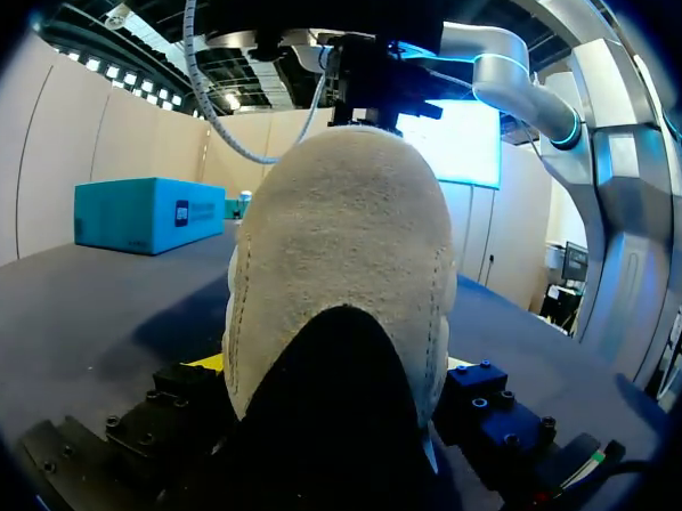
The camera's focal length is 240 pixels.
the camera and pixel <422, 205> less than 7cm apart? no
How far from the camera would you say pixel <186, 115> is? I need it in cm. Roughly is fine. ~199cm
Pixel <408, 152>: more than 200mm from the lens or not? no
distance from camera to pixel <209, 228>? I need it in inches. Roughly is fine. ~23in
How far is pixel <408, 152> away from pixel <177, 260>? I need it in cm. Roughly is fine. ~39cm
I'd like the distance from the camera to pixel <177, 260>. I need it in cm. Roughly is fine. ~33cm
